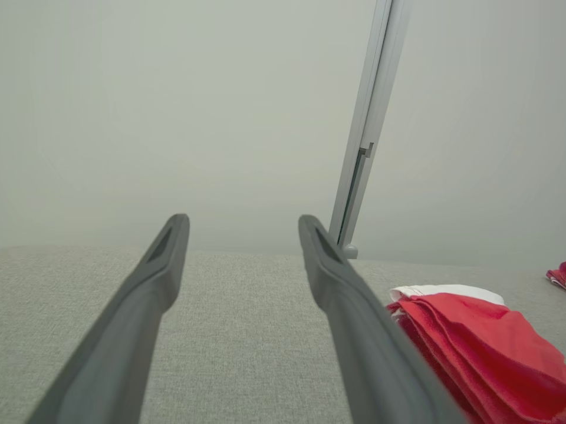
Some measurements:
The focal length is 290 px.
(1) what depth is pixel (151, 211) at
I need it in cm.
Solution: around 67.2 cm
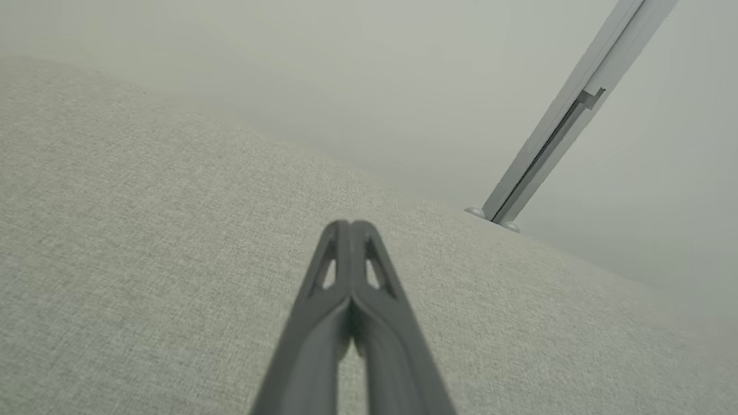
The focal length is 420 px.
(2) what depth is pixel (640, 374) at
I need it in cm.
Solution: around 31.4 cm
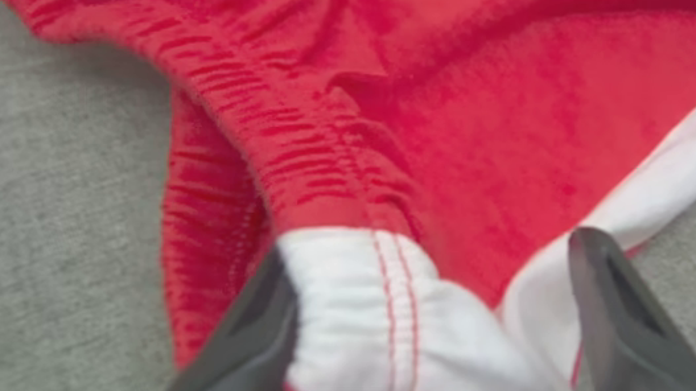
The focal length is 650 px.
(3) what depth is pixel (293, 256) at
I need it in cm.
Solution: around 9.5 cm
